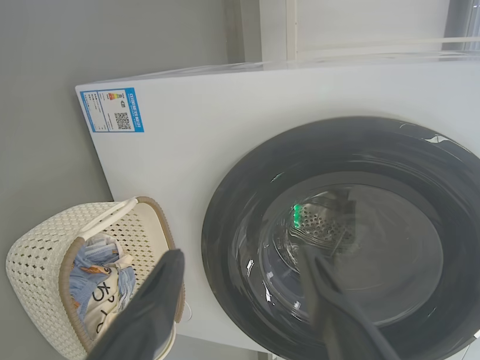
If each half of the frame held a separate inventory, which half's inventory, right or left, would be missing the basket located at [40, 287]?
right
Because of the basket located at [40, 287], which side of the frame is the risky lane, right or left?
left
